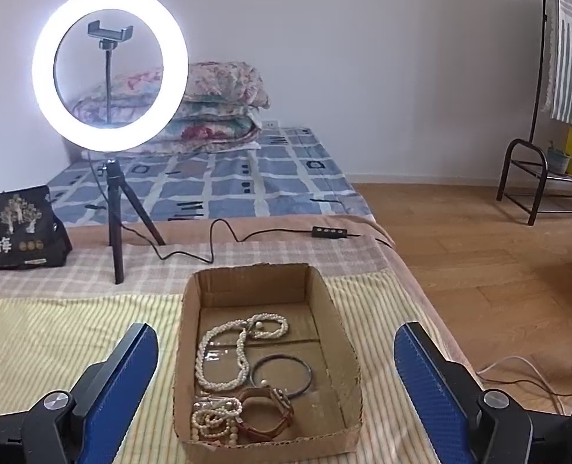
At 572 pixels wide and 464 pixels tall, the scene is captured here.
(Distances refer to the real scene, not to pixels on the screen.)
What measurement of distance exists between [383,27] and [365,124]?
52.3cm

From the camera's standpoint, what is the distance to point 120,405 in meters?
0.08

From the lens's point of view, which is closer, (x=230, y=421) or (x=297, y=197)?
(x=230, y=421)

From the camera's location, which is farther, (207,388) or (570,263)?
(570,263)

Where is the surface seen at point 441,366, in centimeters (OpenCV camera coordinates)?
(4.4, 3.8, 9.0)

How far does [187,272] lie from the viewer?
0.58m

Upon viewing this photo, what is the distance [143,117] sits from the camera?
0.49 metres

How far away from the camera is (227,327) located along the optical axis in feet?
1.47

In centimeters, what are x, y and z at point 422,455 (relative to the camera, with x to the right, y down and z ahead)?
(14.0, 22.6, 29.5)

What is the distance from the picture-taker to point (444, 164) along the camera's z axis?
1913 mm

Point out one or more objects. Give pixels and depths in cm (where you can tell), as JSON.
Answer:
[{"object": "cardboard box", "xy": [342, 345], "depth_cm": 37.5}, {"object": "striped cloth", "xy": [9, 356], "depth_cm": 36.9}, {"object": "bangle", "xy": [283, 375]}, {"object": "bracelet", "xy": [266, 415]}]

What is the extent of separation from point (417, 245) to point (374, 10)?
3.785 ft

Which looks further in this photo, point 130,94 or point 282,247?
point 130,94

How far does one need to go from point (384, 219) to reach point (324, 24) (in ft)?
3.19

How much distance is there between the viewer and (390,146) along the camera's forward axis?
6.067ft

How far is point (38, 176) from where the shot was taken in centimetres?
99.5

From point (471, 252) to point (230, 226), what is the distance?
1.03 metres

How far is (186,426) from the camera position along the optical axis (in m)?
0.30
